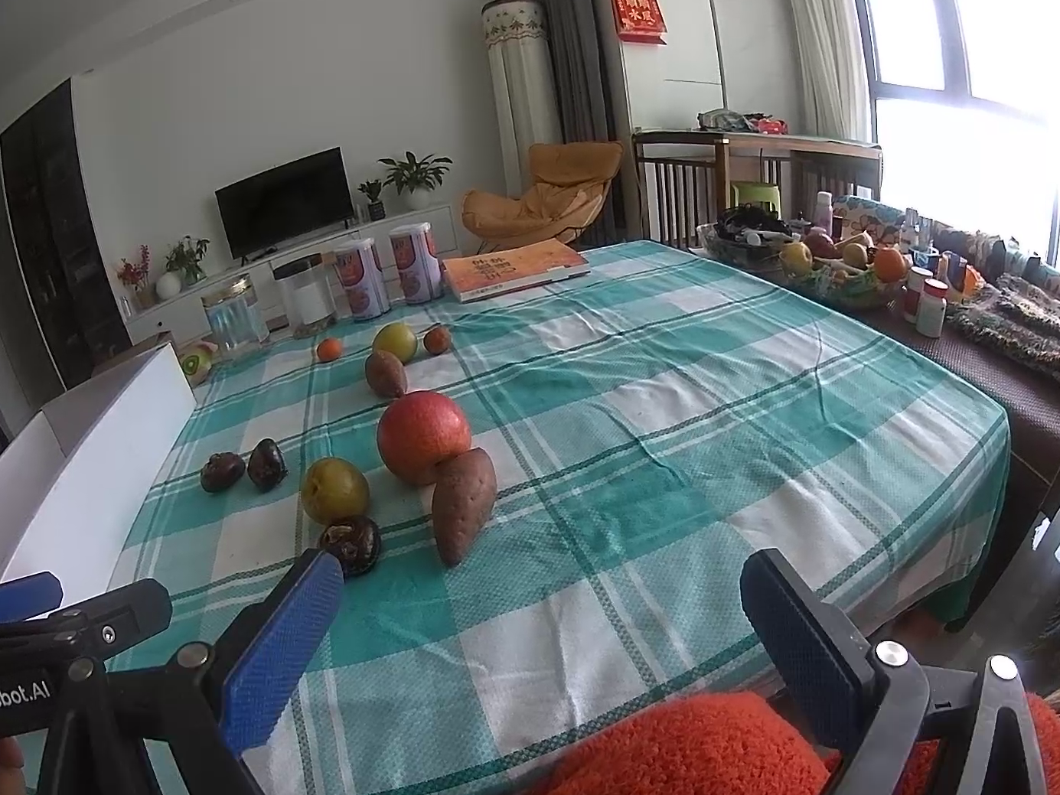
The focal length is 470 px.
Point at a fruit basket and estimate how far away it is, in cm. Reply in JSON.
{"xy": [839, 269], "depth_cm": 68.5}
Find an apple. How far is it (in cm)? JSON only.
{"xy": [423, 435], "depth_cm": 31.0}
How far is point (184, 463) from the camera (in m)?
0.412
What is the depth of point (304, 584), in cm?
9.2
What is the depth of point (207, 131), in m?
2.049
